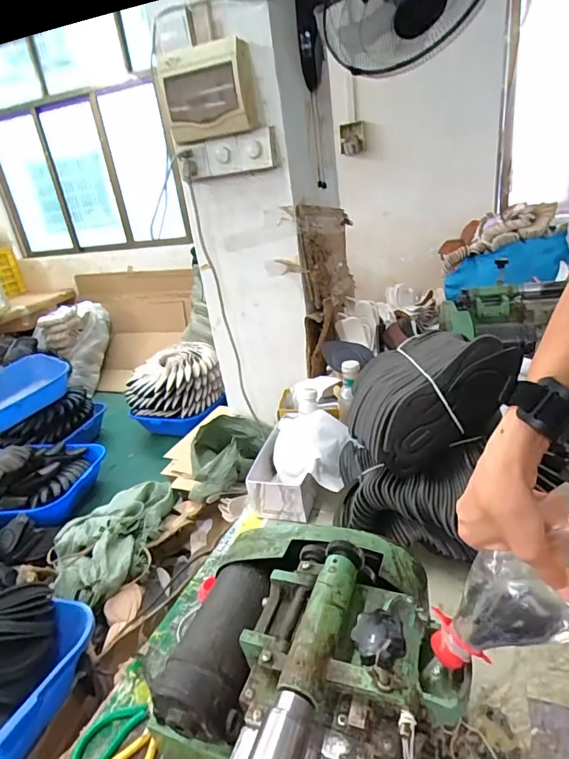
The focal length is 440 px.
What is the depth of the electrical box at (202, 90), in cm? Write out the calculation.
Edges: (160, 102), (254, 82)
Actual span ≈ 24.7 cm
Span in the image = √((254 − 160)² + (102 − 82)²) = 96 px
Depth = focal length × actual span / span in the image = 440 × 24.7 / 96 = 113.2 cm
